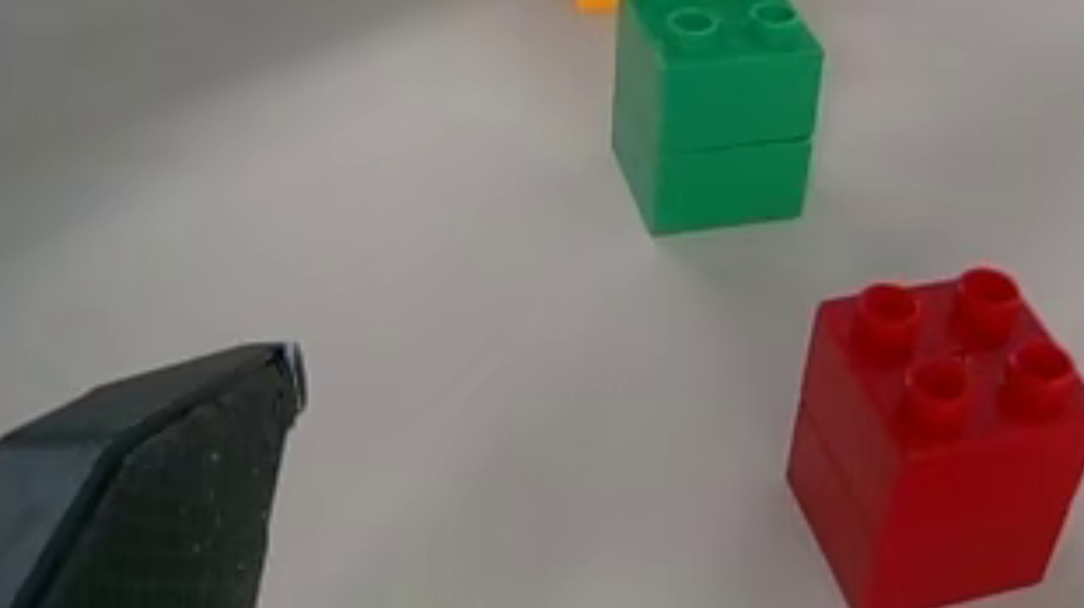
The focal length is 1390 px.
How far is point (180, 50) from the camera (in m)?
0.309
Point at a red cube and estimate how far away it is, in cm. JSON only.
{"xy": [942, 431], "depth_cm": 18.5}
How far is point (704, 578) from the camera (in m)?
0.209
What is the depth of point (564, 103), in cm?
30.4
